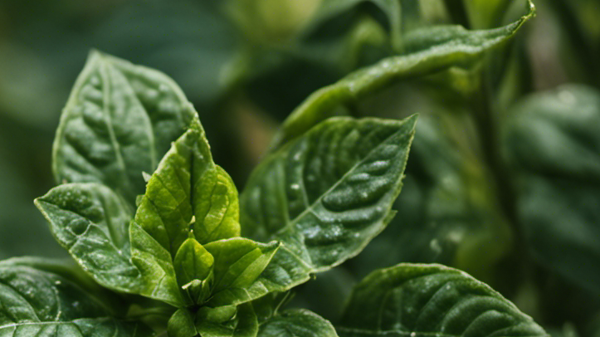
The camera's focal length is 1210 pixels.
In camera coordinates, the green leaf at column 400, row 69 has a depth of 25.7 centimetres.
